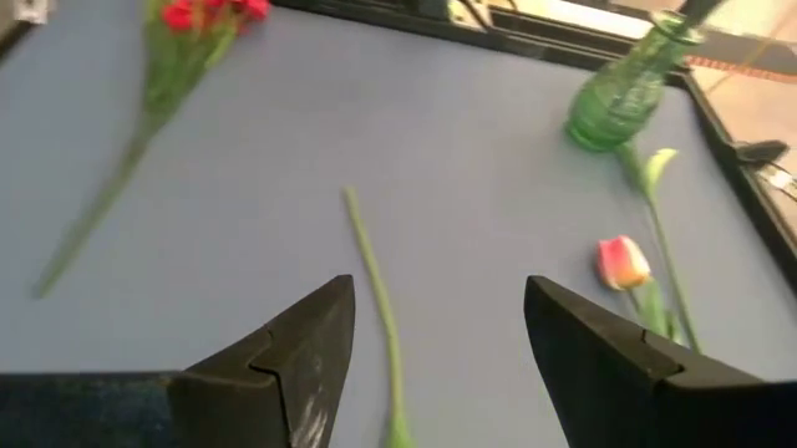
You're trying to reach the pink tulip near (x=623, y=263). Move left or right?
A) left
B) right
B

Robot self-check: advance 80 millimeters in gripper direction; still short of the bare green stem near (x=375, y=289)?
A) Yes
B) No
A

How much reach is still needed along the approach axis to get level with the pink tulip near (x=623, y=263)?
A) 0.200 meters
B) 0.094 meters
A

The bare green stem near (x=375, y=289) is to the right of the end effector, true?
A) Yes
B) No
B

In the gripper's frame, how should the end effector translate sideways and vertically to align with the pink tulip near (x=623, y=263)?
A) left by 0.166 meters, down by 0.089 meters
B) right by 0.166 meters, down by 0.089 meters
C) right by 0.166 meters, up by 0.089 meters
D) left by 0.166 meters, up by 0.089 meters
B

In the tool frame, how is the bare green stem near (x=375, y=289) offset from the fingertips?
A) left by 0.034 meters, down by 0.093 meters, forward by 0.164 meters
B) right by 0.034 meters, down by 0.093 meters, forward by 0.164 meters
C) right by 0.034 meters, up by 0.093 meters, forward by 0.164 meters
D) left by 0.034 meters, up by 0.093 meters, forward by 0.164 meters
A

